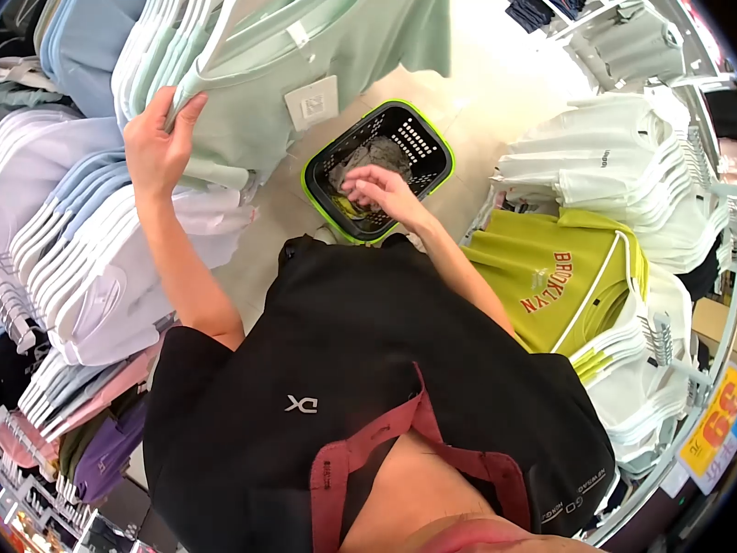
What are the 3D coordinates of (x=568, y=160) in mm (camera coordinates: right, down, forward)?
(712, -397, 750)

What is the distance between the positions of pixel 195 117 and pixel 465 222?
5.048 feet

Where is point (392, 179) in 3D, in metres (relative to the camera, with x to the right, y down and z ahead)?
(0.039, -0.151, 0.425)

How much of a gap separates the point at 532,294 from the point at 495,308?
0.414 meters

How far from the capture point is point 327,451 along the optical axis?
136 millimetres

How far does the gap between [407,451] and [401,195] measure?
35.4 cm

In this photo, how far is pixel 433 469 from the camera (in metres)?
0.162

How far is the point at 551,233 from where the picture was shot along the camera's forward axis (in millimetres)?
766

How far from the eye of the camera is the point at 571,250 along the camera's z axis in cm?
66.3

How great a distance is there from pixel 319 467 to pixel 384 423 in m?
0.057

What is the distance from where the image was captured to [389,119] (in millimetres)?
1204

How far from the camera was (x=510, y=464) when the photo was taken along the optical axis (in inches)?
5.20

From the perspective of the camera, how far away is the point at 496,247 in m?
0.947

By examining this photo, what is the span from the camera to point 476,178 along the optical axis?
1.502m

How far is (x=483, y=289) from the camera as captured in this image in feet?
1.370

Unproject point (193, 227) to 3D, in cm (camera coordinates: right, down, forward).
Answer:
(-34.0, -9.6, 47.1)

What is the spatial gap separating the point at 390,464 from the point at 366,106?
1.772 metres
